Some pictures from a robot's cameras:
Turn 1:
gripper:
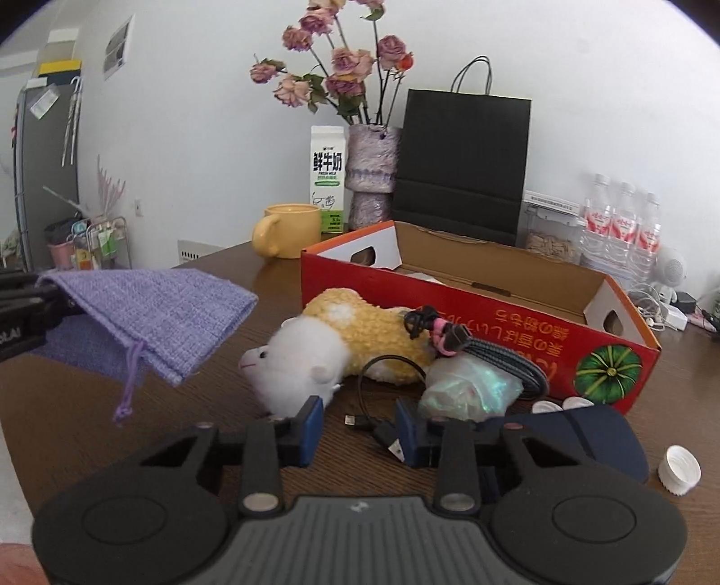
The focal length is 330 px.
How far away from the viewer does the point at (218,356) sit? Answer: 10.6 in
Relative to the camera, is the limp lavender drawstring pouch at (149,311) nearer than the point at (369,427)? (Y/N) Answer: Y
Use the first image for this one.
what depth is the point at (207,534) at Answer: 1.7 in
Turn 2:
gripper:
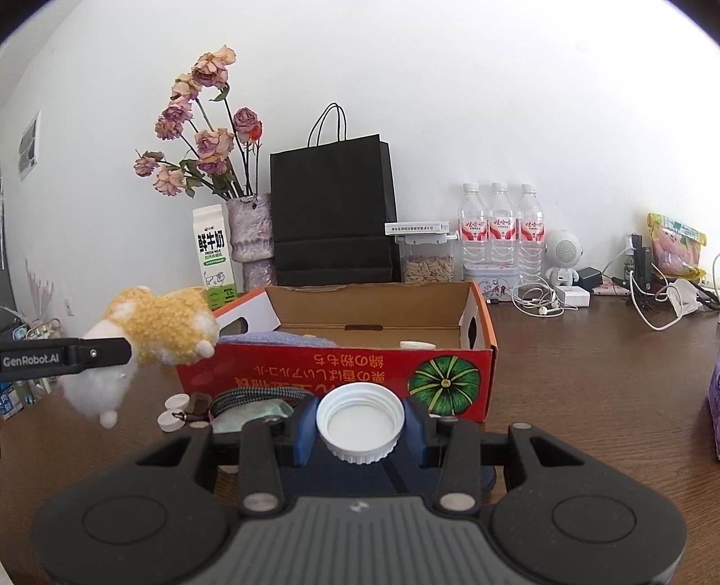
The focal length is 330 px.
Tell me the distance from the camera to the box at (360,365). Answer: 10.7 in
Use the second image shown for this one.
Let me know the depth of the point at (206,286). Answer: 27.4 in
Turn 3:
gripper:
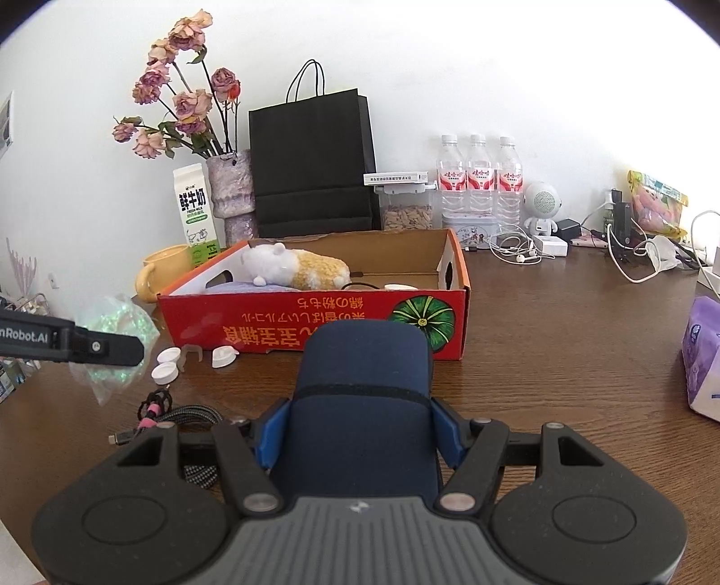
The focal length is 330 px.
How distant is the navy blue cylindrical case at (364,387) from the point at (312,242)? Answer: 16.3 in
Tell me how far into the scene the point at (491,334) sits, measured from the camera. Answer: 13.1 in
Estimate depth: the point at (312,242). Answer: 19.7 in
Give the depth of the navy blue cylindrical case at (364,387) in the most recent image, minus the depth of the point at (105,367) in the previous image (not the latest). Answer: -1.2 in
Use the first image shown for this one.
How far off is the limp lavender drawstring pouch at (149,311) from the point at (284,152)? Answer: 34.3 in
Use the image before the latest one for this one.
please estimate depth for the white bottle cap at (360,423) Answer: 5.2 in
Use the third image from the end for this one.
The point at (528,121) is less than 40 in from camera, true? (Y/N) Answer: Y
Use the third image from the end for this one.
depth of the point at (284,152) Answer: 33.3 in
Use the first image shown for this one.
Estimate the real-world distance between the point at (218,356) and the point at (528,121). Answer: 23.7 in
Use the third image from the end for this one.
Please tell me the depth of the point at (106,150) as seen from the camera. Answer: 52.5 in
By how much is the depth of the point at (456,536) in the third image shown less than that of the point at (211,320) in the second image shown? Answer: 7.1 in
